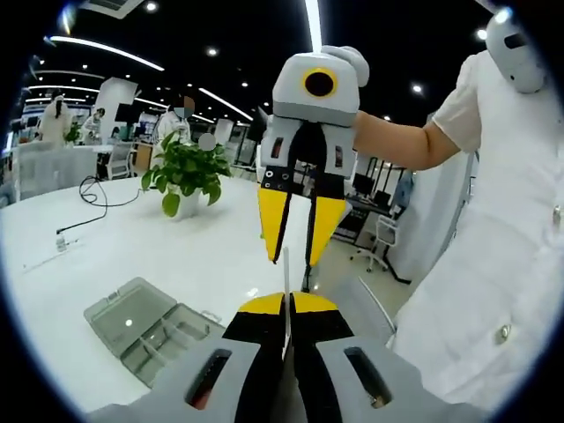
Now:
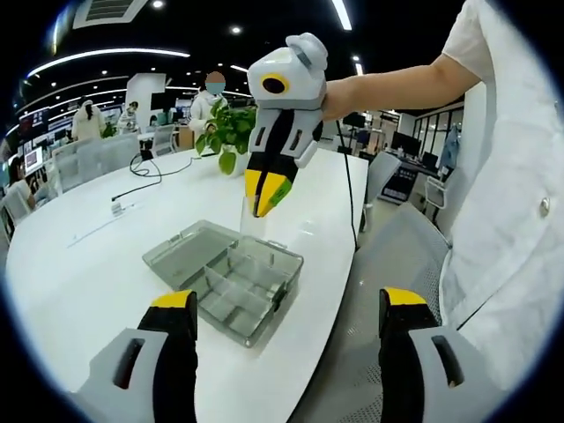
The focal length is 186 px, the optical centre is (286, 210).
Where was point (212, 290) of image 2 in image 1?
[151, 359]
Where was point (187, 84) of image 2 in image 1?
[155, 99]
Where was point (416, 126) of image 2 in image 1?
[371, 164]
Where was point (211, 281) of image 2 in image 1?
[150, 350]
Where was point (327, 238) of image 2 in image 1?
hidden
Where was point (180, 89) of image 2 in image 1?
[147, 103]
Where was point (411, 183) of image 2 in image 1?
[361, 222]
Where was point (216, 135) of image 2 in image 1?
[163, 172]
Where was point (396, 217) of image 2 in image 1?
[341, 285]
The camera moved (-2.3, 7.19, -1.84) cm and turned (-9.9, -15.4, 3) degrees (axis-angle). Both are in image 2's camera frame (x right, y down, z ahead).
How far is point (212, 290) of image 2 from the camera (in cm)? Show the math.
Match in image 1: (151, 359)
Lens distortion: too large to triangulate
Depth by eye: about 25.6 cm
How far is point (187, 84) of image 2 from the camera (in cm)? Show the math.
Match in image 1: (155, 99)
Lens distortion: too large to triangulate
Depth by eye: about 423.4 cm
